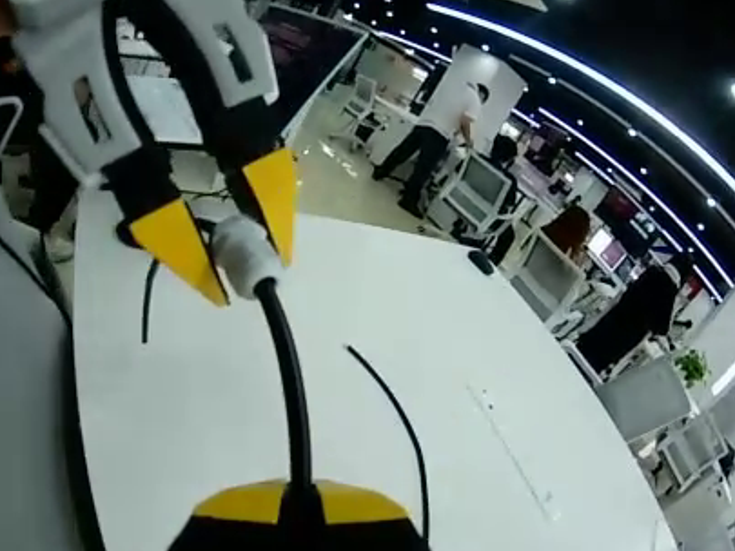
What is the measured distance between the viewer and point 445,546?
0.350 metres

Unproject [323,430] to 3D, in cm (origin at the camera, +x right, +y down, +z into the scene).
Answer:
(-4.5, 17.2, 39.9)

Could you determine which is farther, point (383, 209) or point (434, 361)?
point (383, 209)

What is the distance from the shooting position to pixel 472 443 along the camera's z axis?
513 mm

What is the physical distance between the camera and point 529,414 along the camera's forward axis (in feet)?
2.160

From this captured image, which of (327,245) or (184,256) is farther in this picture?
(327,245)

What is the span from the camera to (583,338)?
257.4cm

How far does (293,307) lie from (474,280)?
0.637m

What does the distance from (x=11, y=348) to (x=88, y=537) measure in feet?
0.551

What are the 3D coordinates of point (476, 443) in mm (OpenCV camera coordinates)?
(170, 243, 516)

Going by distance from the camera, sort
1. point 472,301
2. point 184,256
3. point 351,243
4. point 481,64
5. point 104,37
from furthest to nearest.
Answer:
point 481,64 → point 472,301 → point 351,243 → point 184,256 → point 104,37

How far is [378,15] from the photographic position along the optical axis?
16.647 ft

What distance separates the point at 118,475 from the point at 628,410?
5.285 ft

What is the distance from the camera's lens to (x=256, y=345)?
1.456 ft

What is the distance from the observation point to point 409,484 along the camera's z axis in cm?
39.7

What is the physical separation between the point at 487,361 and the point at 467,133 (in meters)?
2.966

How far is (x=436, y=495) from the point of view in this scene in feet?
1.323

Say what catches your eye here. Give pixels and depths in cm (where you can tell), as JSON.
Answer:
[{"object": "gland", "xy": [244, 256], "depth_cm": 13.0}, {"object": "cable", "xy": [293, 392]}]
